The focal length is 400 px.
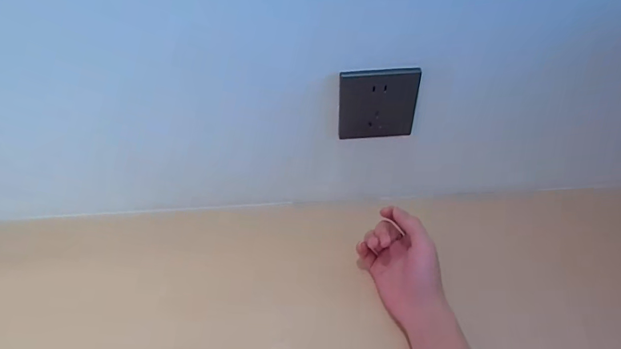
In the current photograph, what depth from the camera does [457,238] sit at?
1.765 feet

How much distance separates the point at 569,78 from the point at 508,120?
12.4 centimetres

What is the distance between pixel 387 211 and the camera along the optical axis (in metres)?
0.437

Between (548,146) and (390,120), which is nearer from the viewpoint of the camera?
(390,120)

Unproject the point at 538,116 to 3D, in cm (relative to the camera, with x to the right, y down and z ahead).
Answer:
(43.7, -11.1, 76.3)

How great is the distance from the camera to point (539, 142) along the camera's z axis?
0.765m

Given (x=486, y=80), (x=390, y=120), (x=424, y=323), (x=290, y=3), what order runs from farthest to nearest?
(x=486, y=80)
(x=290, y=3)
(x=390, y=120)
(x=424, y=323)

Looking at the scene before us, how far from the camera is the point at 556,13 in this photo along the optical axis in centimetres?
75.9

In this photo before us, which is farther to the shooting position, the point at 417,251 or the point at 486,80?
the point at 486,80

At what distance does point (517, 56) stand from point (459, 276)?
1.612 ft

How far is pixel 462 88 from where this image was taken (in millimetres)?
826

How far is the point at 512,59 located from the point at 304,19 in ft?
1.369

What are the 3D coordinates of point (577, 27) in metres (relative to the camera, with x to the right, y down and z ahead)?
(0.500, -0.276, 0.747)

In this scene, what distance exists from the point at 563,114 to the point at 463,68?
0.668 ft

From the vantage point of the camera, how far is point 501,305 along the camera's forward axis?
49.7 cm

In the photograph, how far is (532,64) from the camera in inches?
30.26

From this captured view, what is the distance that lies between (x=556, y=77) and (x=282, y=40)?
517 millimetres

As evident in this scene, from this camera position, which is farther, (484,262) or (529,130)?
(529,130)

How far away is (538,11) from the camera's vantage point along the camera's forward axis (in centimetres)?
77.1

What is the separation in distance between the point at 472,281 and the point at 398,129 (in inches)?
8.90

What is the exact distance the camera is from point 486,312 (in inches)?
19.73

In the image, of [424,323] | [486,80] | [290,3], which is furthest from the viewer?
[486,80]

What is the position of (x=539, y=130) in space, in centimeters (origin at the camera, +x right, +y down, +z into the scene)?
(43.8, -8.4, 76.4)
